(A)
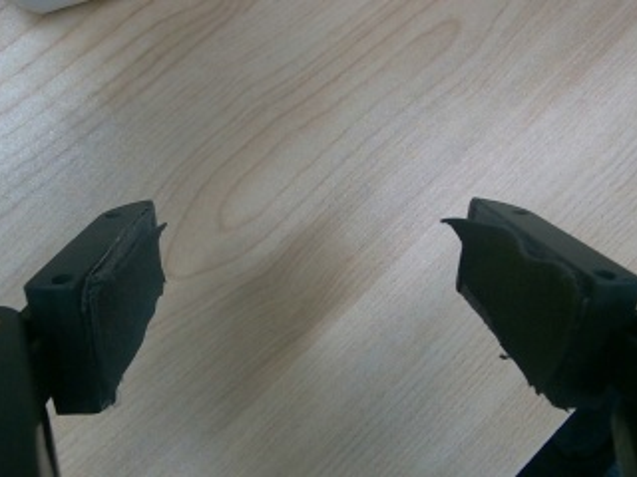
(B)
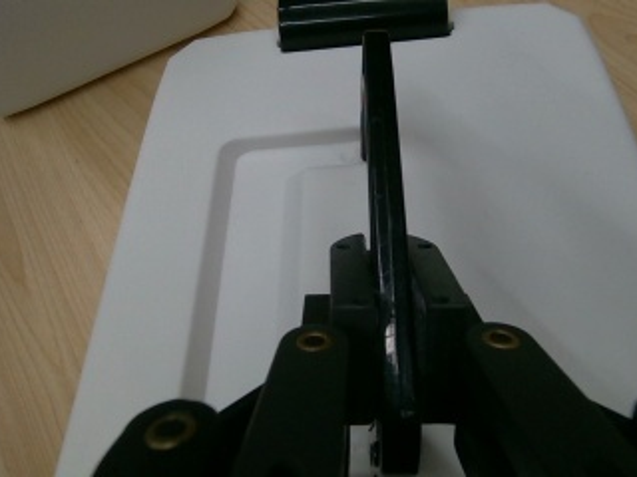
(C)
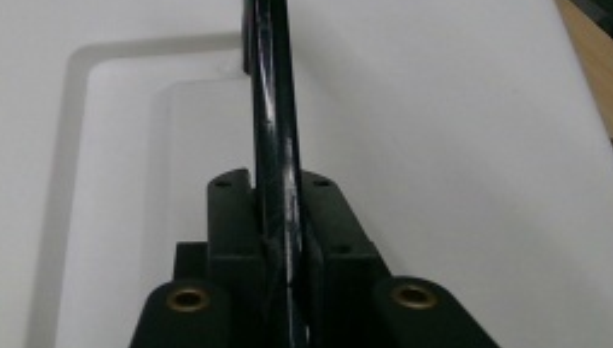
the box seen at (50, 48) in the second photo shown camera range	22cm
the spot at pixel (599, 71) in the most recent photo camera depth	44cm
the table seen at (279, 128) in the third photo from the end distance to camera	14cm
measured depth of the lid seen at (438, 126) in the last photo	16cm
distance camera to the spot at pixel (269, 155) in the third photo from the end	14cm
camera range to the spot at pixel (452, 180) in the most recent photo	15cm
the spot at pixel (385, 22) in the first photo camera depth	15cm
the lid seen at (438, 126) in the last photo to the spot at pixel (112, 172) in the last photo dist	10cm
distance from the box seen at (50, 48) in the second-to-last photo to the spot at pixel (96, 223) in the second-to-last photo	9cm
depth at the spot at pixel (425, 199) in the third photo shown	14cm
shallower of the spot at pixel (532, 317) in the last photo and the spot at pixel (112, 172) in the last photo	the spot at pixel (532, 317) in the last photo
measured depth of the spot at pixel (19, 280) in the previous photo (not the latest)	22cm
